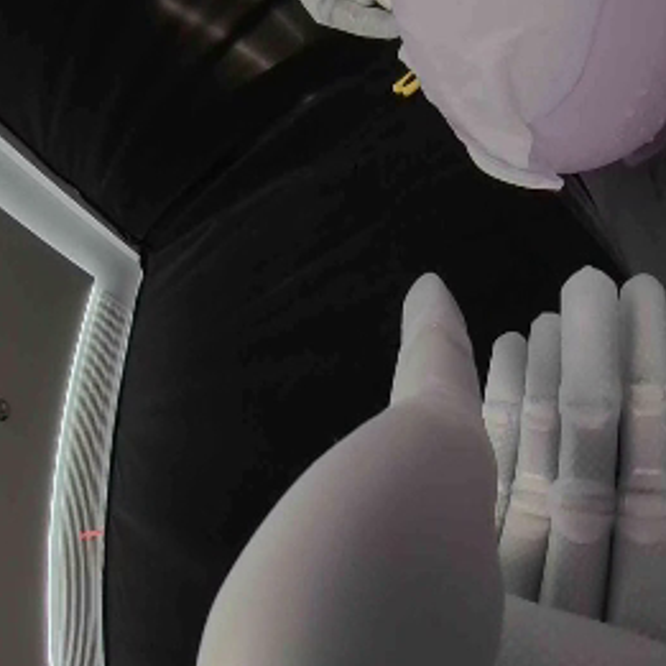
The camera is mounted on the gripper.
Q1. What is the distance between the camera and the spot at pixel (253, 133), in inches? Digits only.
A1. 49.8

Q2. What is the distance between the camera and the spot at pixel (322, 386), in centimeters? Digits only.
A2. 74.7

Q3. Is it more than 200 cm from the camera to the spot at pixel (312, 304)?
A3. No.

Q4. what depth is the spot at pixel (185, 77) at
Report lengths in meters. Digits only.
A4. 1.085

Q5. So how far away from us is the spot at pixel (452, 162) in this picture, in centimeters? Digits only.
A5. 76.7

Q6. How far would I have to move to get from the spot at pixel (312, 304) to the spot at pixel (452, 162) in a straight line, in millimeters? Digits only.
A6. 428

